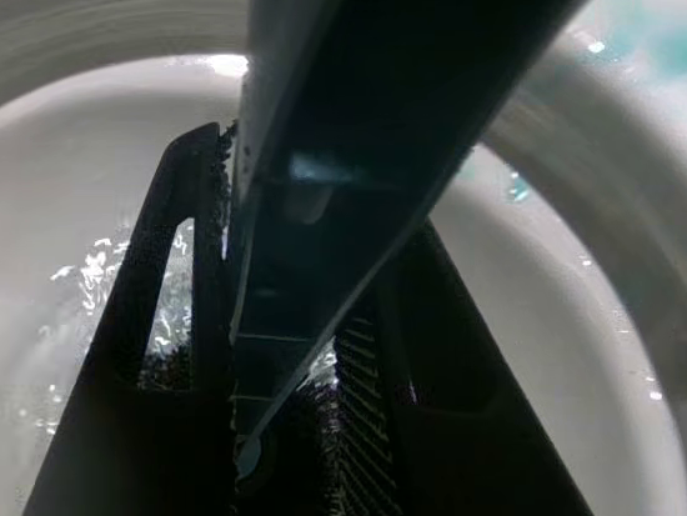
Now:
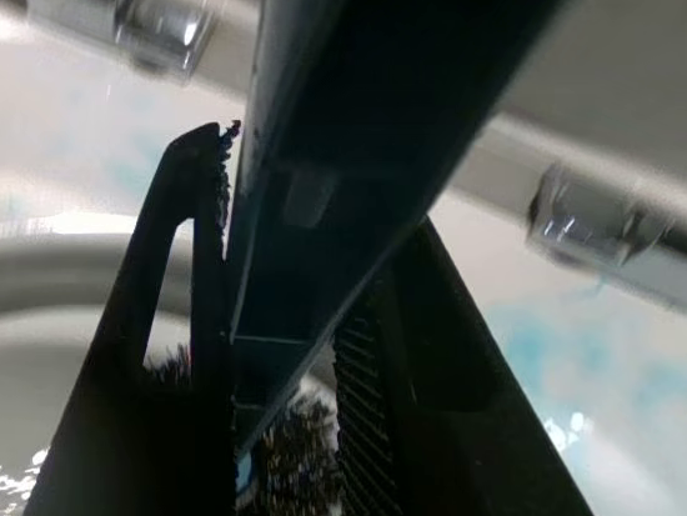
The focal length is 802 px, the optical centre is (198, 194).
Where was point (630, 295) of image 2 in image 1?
out of view
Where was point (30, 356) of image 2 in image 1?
[148, 108]
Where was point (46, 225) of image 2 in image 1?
out of view
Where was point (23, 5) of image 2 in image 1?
out of view
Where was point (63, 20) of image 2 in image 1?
out of view
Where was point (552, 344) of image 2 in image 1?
out of view
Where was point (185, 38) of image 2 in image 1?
out of view
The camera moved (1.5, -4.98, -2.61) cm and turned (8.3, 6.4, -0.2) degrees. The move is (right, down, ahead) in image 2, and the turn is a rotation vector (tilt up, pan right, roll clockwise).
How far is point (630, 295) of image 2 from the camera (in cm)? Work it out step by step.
Same point in image 1: out of view, so can't triangulate
Depth: about 24.7 cm
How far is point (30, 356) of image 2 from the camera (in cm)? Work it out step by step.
Same point in image 1: (148, 108)
Lens distortion: small
With the camera's turn undone = (148, 108) rotated by (-8.3, -6.4, 0.2) degrees = (57, 224)
Parallax in y = 224 - 356 = -132 px
Pixels from centre = 224 - 194 = 30 px
Depth = (focal length * move down - pixels from centre * move ahead) / parallax = (802 * (-4.98) - 30 * (-2.61)) / (-132) = (-3993.96 - (-78.3)) / (-132) = -3915.66 / (-132) = 29.7 cm
